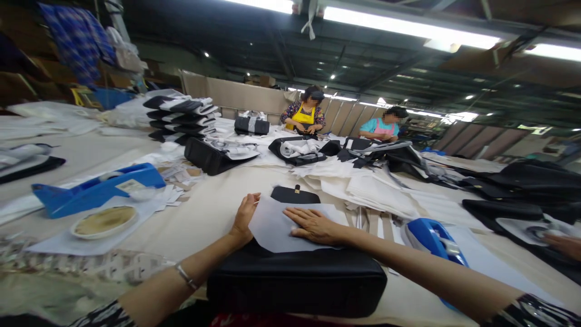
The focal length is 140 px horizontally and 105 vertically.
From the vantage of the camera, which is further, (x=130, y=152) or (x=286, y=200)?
(x=130, y=152)

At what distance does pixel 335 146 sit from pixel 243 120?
0.739 m

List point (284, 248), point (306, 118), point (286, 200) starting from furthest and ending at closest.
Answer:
point (306, 118)
point (286, 200)
point (284, 248)

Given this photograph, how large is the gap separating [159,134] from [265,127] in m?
0.654

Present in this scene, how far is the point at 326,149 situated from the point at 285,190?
525mm

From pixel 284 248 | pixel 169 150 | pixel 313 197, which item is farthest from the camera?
pixel 169 150

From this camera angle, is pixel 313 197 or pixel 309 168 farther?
pixel 309 168

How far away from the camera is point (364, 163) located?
36.87 inches

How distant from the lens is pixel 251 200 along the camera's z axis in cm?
34.5

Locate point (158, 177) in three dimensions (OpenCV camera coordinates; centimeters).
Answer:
(-43.2, 6.6, 46.1)

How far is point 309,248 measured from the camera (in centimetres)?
28.5

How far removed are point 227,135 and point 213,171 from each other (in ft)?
2.027

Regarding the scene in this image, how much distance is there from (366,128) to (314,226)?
6.307 feet

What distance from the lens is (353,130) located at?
325.8 centimetres

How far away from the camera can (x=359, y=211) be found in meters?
0.526

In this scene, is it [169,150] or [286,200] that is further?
[169,150]

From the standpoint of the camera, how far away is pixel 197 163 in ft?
2.041

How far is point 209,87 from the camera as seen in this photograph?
2.751 meters

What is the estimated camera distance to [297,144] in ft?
2.597

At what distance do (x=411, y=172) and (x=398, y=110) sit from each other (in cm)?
117.0

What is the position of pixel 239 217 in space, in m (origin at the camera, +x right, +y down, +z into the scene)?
(-0.116, 0.161, 0.314)

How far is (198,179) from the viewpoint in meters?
0.544

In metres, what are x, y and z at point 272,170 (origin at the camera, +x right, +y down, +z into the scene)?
(-0.090, 0.050, 0.687)
